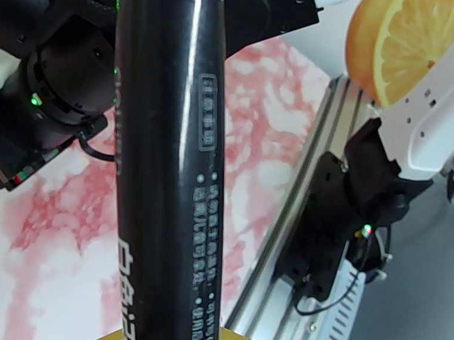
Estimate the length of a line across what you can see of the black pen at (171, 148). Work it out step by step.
Physical size: about 1.3 cm
Edge pixels: (115, 148), (224, 148)
Apparent size = 224 - 115 = 109 px
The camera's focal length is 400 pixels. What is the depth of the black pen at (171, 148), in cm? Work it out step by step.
Depth = focal length * physical size / apparent size = 400 * 1.3 / 109 = 4.8 cm
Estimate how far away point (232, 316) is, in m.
0.332
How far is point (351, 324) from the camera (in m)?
0.367
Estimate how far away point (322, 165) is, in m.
0.475
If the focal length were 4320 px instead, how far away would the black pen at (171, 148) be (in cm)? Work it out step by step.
Depth = focal length * physical size / apparent size = 4320 * 1.3 / 109 = 51.5 cm
